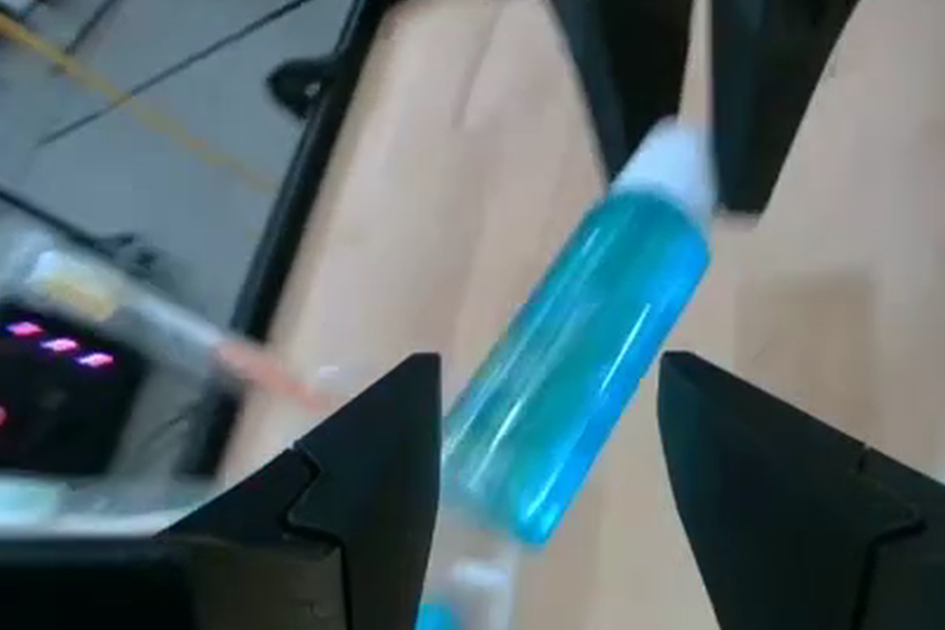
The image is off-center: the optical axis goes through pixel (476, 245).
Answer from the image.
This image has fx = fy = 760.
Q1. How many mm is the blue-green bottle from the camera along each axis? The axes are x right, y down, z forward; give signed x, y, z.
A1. (9, 26, 121)

